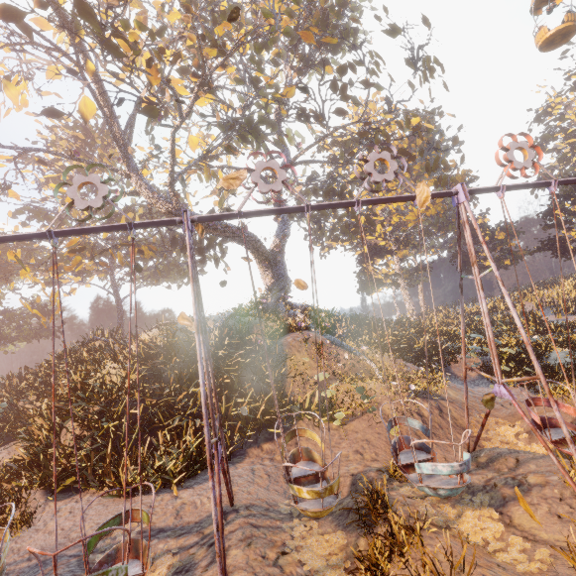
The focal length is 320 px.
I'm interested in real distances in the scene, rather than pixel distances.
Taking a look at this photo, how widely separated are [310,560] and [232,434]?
18.2ft

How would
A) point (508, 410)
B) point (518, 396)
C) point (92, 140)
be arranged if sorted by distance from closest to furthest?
1. point (508, 410)
2. point (518, 396)
3. point (92, 140)

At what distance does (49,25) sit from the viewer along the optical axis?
15238 mm

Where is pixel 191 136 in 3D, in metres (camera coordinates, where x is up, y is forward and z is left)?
(9.98, 21.22, 6.36)

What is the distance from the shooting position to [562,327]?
2130cm

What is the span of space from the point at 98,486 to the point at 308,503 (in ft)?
20.9

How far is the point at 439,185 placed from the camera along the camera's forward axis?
126ft

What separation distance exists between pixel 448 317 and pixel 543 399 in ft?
109

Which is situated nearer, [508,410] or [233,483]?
[233,483]

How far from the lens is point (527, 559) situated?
4727 mm

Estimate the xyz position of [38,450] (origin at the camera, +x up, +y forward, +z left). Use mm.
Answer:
(-5307, 10099, 8138)

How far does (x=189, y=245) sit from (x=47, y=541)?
24.0ft

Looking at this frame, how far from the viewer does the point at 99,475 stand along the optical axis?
8892mm

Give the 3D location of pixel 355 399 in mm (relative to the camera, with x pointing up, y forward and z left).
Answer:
(-4098, 11554, -2471)

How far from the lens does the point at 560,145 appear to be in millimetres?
54601

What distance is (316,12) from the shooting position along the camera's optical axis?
79.0 ft

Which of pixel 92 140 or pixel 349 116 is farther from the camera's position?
pixel 349 116

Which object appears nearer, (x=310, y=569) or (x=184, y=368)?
(x=310, y=569)

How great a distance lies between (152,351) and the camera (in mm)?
12739

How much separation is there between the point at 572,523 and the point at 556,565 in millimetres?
938

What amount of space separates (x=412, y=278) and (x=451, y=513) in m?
44.1

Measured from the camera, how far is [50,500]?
27.8 feet

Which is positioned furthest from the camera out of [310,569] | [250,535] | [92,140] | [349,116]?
[349,116]
